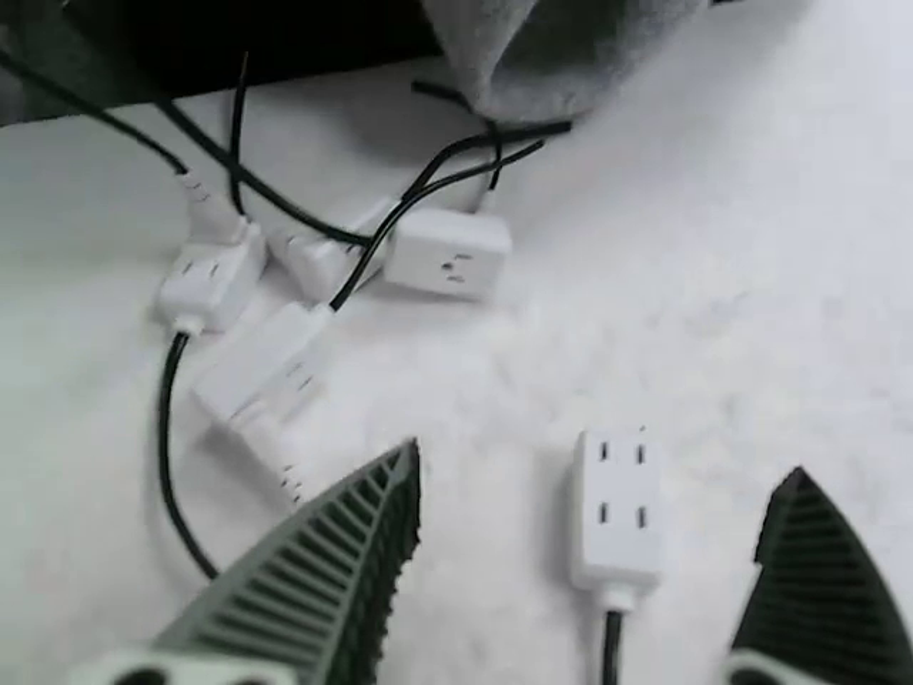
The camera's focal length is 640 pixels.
Query: Poking the white plug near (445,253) so it drifts away from the two-slot socket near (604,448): right or left side, as the camera sees it?
Result: right
Query: If x runs from the photo's left edge rightward, is the white plug's x minus the two-slot socket's x positive?
Result: no
